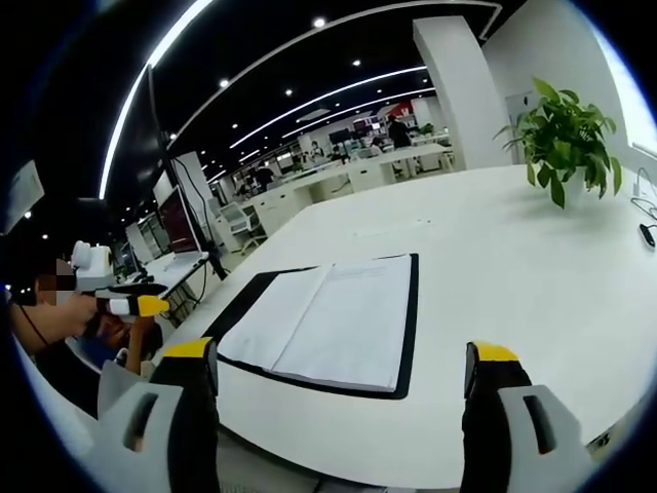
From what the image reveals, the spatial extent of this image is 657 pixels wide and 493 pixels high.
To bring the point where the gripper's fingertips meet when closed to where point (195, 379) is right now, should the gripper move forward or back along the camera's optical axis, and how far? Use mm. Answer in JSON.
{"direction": "back", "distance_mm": 63}

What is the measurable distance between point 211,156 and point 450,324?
662.6cm

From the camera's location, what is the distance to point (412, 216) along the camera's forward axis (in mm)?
652

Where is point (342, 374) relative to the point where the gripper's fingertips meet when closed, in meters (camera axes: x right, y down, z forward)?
(0.003, 0.097, 0.123)

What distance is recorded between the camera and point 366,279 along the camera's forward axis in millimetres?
424

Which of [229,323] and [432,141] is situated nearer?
[229,323]

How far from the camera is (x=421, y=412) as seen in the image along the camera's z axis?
0.176 meters

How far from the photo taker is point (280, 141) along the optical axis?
551.7cm

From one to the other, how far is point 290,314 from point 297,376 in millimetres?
155

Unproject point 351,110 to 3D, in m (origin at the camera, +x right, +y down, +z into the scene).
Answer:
(0.439, -4.202, 5.463)

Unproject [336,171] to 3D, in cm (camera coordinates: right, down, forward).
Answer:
(-0.9, -110.4, 283.0)

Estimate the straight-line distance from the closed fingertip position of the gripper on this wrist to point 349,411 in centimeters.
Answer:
15.5

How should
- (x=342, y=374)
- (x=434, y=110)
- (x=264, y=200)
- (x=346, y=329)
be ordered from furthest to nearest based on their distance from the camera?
(x=434, y=110) → (x=264, y=200) → (x=346, y=329) → (x=342, y=374)

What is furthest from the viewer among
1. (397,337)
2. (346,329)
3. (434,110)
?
(434,110)

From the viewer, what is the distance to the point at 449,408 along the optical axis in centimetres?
16.6

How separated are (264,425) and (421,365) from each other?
22.6 cm

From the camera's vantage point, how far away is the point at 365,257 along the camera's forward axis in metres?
0.523

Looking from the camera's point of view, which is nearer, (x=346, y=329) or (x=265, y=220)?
(x=346, y=329)

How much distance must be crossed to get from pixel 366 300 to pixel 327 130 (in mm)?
6604

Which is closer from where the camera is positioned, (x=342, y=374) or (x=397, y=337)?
(x=342, y=374)

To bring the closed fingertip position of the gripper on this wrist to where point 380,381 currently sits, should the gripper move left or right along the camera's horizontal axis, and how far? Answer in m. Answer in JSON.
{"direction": "right", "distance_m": 0.048}

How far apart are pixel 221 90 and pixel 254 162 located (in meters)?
3.424

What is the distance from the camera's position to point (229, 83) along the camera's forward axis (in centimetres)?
209.8

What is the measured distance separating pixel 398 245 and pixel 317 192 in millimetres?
3082

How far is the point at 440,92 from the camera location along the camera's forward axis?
80.81 inches

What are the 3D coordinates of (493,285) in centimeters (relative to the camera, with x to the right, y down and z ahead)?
(26.0, 5.5, 28.9)

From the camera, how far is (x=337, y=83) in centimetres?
401.7
